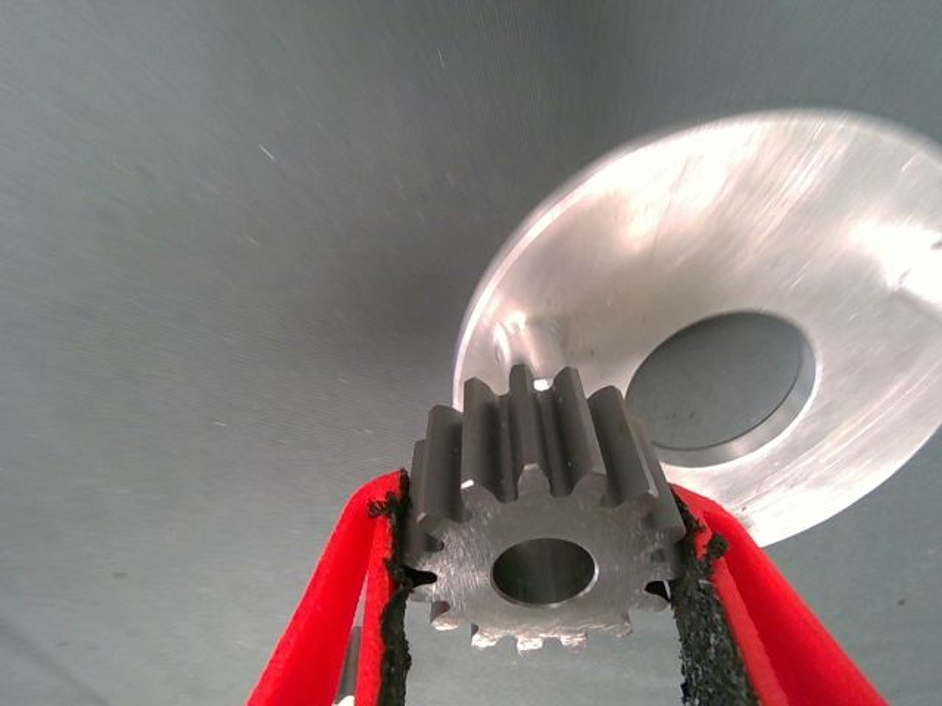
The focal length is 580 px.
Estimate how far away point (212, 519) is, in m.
0.166
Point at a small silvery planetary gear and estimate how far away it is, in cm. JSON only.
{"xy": [545, 522], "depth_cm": 7.6}
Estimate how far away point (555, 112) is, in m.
0.112
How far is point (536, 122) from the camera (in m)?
0.113
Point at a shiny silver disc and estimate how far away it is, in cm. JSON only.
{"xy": [799, 219], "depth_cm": 12.3}
